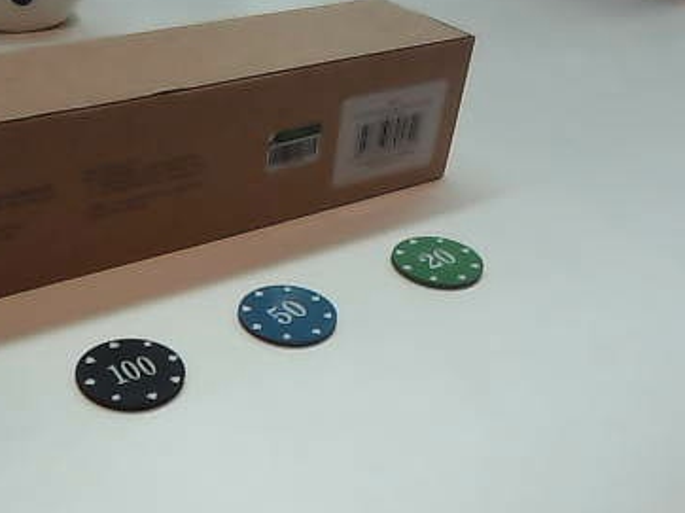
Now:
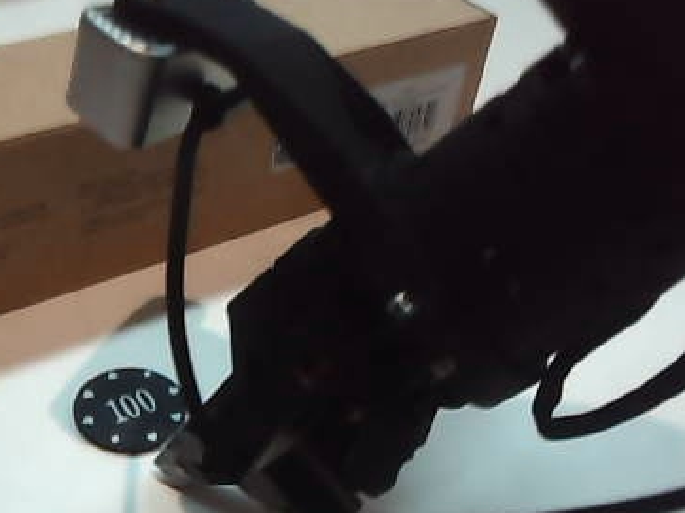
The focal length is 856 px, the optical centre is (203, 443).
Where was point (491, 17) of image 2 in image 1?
[468, 36]
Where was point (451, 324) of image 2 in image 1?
moved
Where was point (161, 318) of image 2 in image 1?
[161, 299]
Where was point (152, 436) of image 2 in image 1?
[152, 395]
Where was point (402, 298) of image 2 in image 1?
moved
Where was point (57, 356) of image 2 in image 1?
[61, 329]
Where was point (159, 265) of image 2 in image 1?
[161, 256]
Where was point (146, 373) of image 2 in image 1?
[146, 343]
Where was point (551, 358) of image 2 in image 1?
moved
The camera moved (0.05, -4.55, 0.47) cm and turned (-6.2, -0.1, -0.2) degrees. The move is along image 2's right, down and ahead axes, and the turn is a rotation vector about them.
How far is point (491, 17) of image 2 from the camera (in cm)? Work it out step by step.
Match in image 1: (468, 36)
Lens distortion: small
Corrected for the turn = (468, 36) rotated by (6.2, 0.1, 0.2) degrees = (487, -83)
Shift in y = -83 - 17 = -100 px
Pixels from centre = -83 - 443 = -526 px
Depth = (focal length * move down - pixels from centre * move ahead) / shift = (856 * (-4.55) - (-526) * 0.47) / (-100) = (-3894.8 - (-247.22)) / (-100) = -3647.58 / (-100) = 36.5 cm
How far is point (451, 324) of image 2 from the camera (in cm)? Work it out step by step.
Match in image 1: it moved, so can't triangulate
Depth by eye: about 18.1 cm
